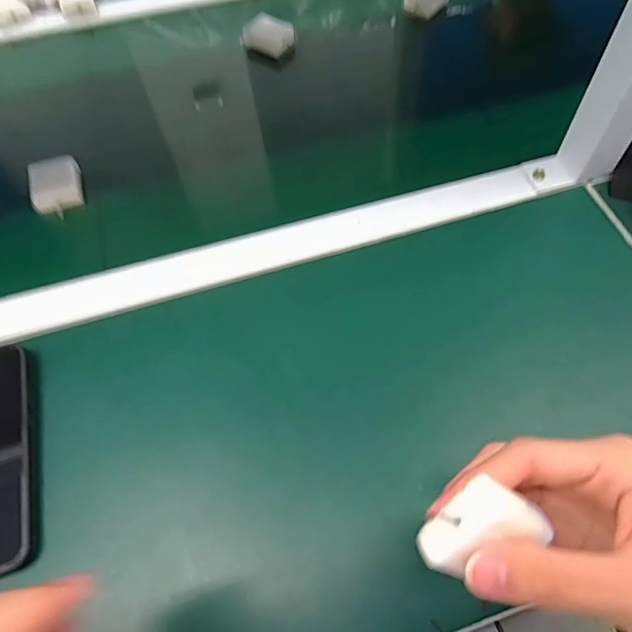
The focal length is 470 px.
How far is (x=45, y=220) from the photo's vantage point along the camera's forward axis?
1.31m

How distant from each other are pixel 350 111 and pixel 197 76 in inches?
36.13

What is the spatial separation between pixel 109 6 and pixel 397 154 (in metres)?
0.54

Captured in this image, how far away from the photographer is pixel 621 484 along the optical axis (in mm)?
186

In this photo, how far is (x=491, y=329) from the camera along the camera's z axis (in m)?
0.53

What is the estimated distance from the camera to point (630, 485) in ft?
0.61

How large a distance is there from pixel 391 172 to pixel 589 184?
1.861ft

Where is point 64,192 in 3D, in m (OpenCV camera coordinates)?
(-0.230, -0.115, 0.468)

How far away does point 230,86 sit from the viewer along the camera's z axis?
1600 millimetres

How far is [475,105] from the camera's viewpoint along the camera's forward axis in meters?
1.37

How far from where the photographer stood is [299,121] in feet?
2.92

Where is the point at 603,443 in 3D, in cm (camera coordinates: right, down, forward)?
(12.9, 5.7, 19.5)

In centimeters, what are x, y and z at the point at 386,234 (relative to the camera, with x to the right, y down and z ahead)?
(7.0, -7.5, 43.1)

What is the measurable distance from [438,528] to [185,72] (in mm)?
1701

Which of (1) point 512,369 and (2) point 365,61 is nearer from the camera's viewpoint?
(1) point 512,369

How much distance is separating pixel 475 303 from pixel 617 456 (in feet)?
1.15

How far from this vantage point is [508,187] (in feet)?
1.43

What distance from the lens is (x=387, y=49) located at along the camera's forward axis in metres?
0.83

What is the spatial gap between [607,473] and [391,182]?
0.87 meters
